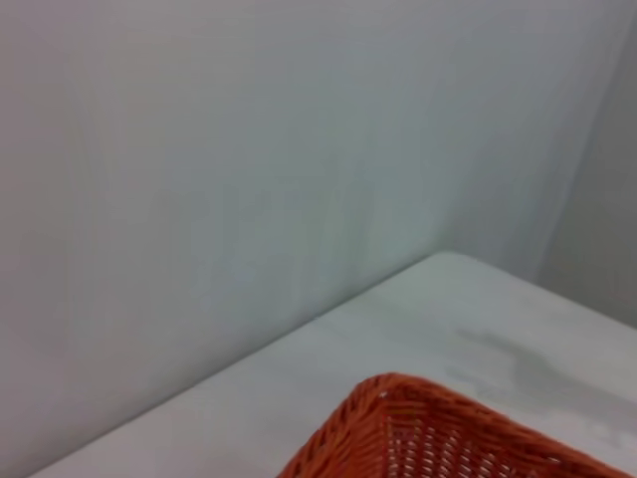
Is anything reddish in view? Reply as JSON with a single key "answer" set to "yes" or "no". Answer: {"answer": "yes"}
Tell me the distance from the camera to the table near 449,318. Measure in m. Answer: 0.612 m
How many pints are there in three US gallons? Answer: There are 24 US pints in three US gallons.
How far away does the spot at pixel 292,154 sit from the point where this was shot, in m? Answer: 0.455 m
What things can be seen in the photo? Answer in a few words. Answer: A woven basket, a surface and walls
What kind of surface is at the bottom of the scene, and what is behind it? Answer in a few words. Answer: A plain white surface, pale walls behind
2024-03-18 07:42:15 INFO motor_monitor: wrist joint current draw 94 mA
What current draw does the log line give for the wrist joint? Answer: The log gives a wrist joint current draw of 94 mA.
